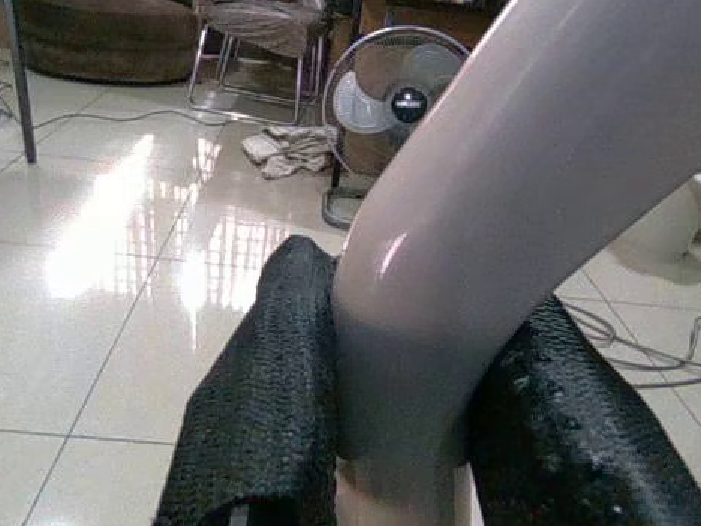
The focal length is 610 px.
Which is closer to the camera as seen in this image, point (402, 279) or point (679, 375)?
point (402, 279)

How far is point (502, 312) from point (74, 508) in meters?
0.855

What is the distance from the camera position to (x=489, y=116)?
0.061 meters

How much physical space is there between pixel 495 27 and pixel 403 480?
2.27 inches

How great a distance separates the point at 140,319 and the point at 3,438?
0.314m

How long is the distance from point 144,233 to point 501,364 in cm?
141.3

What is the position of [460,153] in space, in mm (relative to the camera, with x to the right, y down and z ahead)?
(12, -11, 63)

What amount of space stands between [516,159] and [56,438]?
94.6cm

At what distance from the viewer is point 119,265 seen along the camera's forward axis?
1.255 metres

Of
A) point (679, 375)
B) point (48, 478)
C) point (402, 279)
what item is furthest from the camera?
point (679, 375)

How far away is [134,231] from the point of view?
1.385m

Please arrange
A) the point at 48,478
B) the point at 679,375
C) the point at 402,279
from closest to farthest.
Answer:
the point at 402,279, the point at 48,478, the point at 679,375

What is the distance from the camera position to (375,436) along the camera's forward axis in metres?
0.079

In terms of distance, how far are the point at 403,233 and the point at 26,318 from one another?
1163 mm

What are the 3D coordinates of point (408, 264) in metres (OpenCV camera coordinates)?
(0.006, 0.000, 0.067)

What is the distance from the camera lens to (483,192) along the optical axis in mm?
62

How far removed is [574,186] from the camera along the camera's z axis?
61 millimetres

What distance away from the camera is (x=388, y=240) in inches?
2.71

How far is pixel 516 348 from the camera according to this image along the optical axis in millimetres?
72

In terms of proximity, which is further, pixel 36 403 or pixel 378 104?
pixel 378 104

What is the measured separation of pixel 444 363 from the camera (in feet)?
0.228

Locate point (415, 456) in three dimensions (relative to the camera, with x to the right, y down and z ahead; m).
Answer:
(0.008, 0.024, 0.078)
